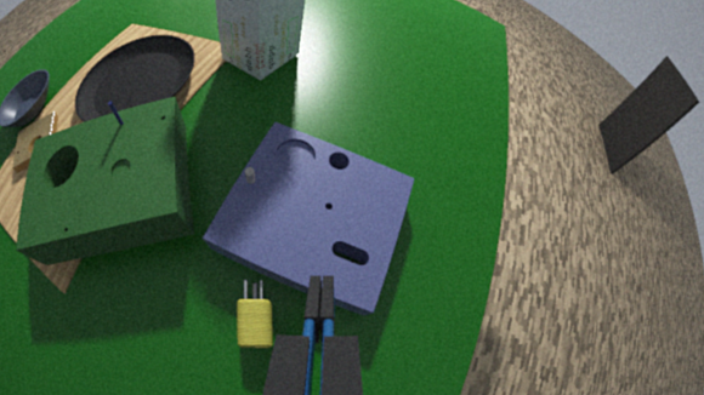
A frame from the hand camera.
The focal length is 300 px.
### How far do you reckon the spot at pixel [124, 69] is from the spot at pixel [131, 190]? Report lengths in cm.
24.8

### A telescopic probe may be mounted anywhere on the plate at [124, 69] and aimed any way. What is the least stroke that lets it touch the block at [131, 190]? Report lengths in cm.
1.2

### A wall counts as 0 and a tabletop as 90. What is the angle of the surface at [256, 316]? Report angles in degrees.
87

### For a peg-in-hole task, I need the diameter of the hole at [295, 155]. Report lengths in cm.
3.7

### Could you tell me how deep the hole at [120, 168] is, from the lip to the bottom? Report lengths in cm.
0.3

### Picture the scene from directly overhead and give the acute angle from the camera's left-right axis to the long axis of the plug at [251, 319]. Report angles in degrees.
85

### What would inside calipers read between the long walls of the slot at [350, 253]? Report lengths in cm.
1.4

